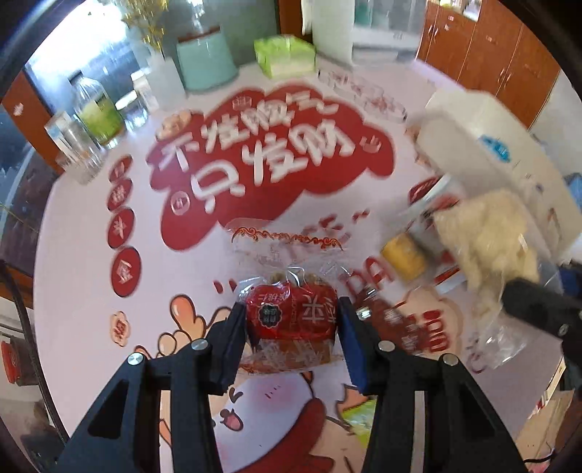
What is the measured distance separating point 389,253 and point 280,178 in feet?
0.458

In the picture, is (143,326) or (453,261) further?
(143,326)

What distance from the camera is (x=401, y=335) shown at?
0.169m

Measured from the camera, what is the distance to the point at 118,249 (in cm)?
22.2

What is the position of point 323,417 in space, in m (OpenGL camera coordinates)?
(0.029, -0.145, -0.148)

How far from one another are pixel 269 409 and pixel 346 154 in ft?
0.933

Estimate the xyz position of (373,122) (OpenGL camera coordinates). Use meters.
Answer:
(0.126, 0.187, -0.280)

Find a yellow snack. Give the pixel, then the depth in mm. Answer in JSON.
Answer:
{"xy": [404, 255], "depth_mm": 180}

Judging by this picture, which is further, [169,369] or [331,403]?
[331,403]

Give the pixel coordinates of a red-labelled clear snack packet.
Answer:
(291, 317)

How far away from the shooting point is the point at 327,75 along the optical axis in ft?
1.148

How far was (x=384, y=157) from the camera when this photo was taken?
250mm

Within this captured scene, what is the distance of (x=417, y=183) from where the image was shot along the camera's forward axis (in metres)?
0.233

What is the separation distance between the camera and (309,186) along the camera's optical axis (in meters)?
0.236

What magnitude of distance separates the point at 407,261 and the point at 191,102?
44.8 cm

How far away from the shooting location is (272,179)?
0.243 m

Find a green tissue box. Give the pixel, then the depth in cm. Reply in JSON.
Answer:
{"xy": [284, 55], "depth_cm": 30.5}

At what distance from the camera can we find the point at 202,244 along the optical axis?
0.216 meters

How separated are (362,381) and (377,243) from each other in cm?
16.2

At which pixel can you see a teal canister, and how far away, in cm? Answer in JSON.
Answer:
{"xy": [206, 62], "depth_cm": 29.0}

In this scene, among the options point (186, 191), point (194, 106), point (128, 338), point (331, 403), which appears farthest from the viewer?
point (194, 106)
